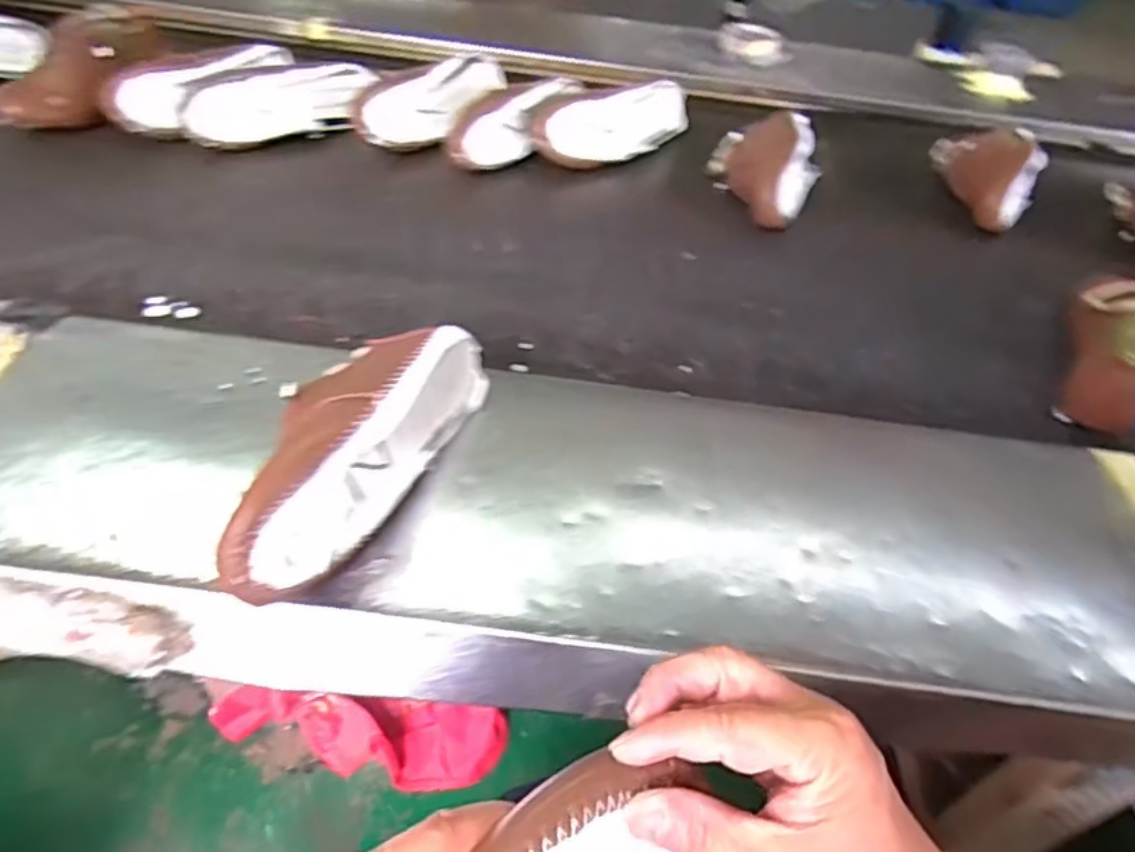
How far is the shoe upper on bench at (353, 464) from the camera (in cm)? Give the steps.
Edges: (450, 325), (226, 592)
Actual span across the view ≈ 21.5 cm
Apparent span = √((450 − 226)² + (592 − 325)²) = 349 px
Focal length ≈ 760 px
Depth = focal length × actual span ÷ apparent span = 760 × 21.5 ÷ 349 = 46.8 cm
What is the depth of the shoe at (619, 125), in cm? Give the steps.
Edges: (533, 141), (687, 114)
Actual span across the view ≈ 19.1 cm
Apparent span = √((687 − 533)² + (141 − 114)²) = 156 px
Depth = focal length × actual span ÷ apparent span = 760 × 19.1 ÷ 156 = 93.1 cm
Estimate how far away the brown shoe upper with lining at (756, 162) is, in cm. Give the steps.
Edges: (778, 111), (777, 229)
Actual span across the view ≈ 13.9 cm
Apparent span = √((778 − 777)² + (229 − 111)²) = 118 px
Depth = focal length × actual span ÷ apparent span = 760 × 13.9 ÷ 118 = 89.5 cm
